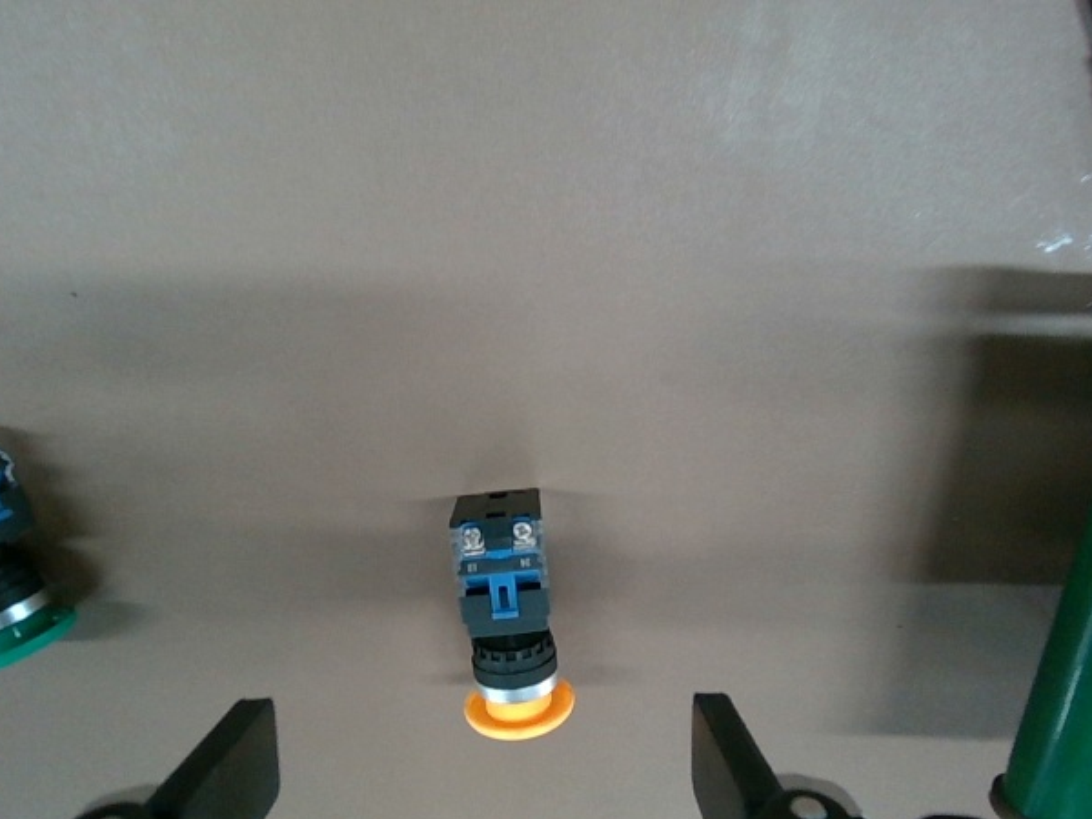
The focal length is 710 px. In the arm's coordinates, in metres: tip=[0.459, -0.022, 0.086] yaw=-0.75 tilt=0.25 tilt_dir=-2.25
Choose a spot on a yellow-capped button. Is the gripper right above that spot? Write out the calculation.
Yellow-capped button: at (505, 616)
Where the gripper would land: (496, 576)
Error right in the picture ≈ 0.002 m
Error up in the picture ≈ -0.013 m
Picture right, in the arm's axes = (cos(yaw), sin(yaw)) = (cos(-0.75), sin(-0.75)) = (0.732, -0.682)
Picture up, in the arm's axes = (-sin(yaw), cos(yaw)) = (0.682, 0.732)
Move = error right * picture right + error up * picture up = 0.002 * (0.732, -0.682) + (-0.013) * (0.682, 0.732) = (-0.007, -0.011) m
Goal = tip + move = (0.459, -0.022) + (-0.007, -0.011) = (0.452, -0.033) m
Length of the move = sqrt((-0.007)^2 + (-0.011)^2) = 0.013 m
Lined up (within 0.02 m)? 0.013 < 0.02, so yes
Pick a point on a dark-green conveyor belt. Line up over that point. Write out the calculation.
Dark-green conveyor belt: at (1060, 728)
Where the gripper would land: (496, 576)
Error right in the picture ≈ 0.170 m
Error up in the picture ≈ -0.041 m
Picture right, in the arm's axes = (cos(yaw), sin(yaw)) = (cos(-0.75), sin(-0.75)) = (0.732, -0.682)
Picture up, in the arm's axes = (-sin(yaw), cos(yaw)) = (0.682, 0.732)
Move = error right * picture right + error up * picture up = 0.170 * (0.732, -0.682) + (-0.041) * (0.682, 0.732) = (0.096, -0.146) m
Goal = tip + move = (0.459, -0.022) + (0.096, -0.146) = (0.555, -0.168) m
Length of the move = sqrt(0.096^2 + (-0.146)^2) = 0.175 m
Lined up before the move (within 0.02 m)? 0.175 >= 0.02, so no
